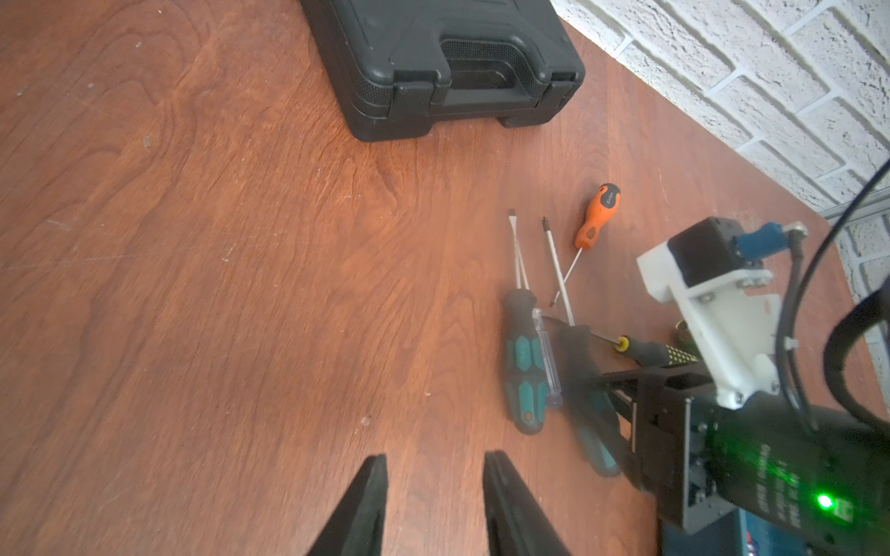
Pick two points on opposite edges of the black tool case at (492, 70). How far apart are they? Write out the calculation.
Real size ≈ 23.4 cm
Edges: (327, 70), (584, 70)
Size in the image = 584 - 327 = 257 px
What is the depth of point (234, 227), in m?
0.20
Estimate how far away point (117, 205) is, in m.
0.18
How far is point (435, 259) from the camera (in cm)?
25.2
